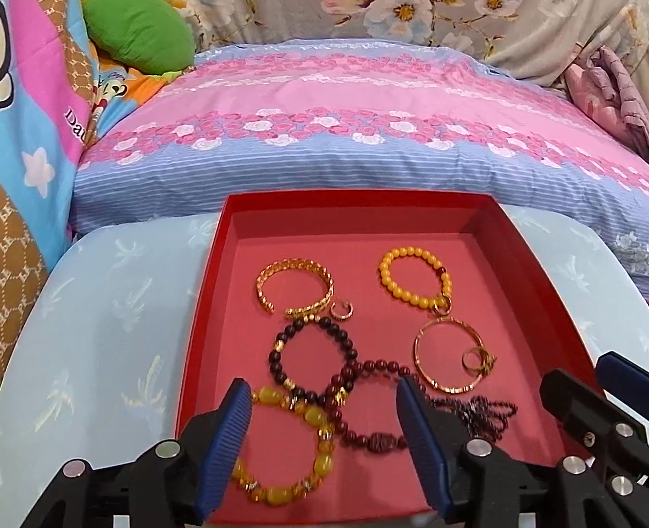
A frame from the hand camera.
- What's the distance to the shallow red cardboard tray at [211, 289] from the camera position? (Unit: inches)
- Maybe 8.4 inches.
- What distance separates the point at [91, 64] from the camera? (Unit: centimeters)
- 42.0 centimeters from the camera.
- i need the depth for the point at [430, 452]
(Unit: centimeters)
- That's 7.4 centimeters.
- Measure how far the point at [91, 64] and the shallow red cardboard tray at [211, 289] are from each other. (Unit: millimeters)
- It's about 552 millimeters.
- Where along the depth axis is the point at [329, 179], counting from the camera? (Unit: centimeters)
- Roughly 37.5 centimeters from the viewpoint.
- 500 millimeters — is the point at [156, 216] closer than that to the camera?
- Yes
